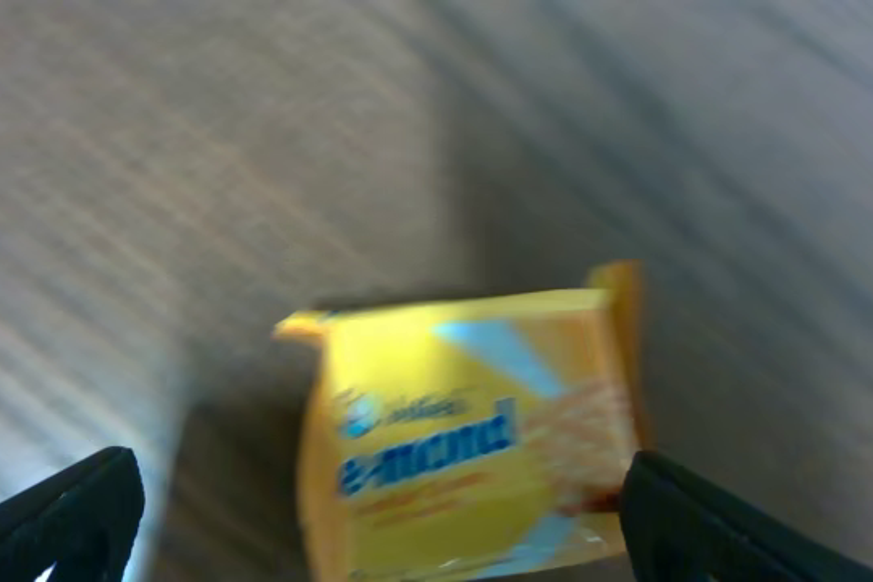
How far to the side of the end effector does the yellow packet lie? -> right by 0.8 in
How far in front of the tool tip does the yellow packet sit along the approach axis, ignoring sideways offset? -> 0.3 in
